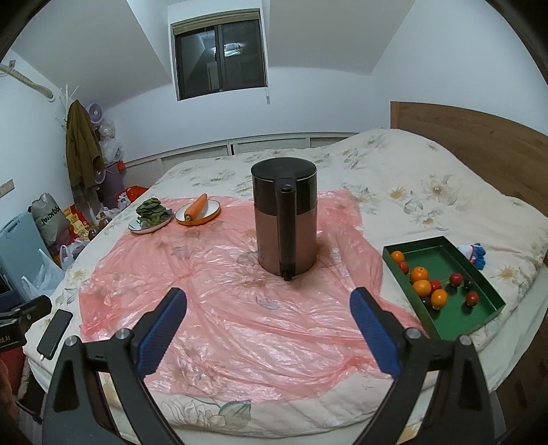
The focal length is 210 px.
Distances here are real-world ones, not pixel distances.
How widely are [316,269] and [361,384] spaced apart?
28.7 cm

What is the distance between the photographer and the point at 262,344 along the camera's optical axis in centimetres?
29.3

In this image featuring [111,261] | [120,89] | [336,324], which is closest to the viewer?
[336,324]

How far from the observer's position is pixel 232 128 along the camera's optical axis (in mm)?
1962

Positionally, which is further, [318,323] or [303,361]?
[318,323]

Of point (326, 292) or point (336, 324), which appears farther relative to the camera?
point (326, 292)

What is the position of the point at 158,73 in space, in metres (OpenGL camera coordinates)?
(-1.070, 1.505, -1.408)

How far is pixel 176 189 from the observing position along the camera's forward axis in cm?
103.4

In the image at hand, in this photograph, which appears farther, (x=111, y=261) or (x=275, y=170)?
(x=111, y=261)

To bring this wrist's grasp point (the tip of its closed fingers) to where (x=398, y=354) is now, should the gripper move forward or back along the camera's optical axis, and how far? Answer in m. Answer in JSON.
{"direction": "back", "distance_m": 0.071}

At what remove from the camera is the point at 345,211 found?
0.66 metres

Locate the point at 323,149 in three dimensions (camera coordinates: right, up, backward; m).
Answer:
(0.399, 0.581, -1.422)

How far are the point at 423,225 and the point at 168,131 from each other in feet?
7.56

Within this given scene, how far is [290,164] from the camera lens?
40.7 cm

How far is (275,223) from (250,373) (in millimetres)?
273

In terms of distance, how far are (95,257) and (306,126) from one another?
83.29 inches

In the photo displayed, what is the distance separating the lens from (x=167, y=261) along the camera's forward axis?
20.21 inches

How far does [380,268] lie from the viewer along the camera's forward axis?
392 millimetres

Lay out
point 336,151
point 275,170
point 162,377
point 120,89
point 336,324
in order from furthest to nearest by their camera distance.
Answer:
point 120,89
point 336,151
point 275,170
point 336,324
point 162,377

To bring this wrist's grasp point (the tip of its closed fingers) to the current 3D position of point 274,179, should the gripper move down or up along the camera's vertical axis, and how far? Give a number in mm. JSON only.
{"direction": "up", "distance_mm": 121}

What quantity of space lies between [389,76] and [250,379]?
235.7cm

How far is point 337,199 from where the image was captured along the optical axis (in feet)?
2.43

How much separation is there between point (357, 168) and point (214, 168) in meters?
0.88

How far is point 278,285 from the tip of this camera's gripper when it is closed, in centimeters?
31.2

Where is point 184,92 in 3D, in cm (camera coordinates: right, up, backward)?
(-89.0, 145.1, -176.3)

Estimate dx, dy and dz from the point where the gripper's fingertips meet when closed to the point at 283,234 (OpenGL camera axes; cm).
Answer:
(2.4, 2.7, -22.4)

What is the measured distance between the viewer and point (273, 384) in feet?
0.77
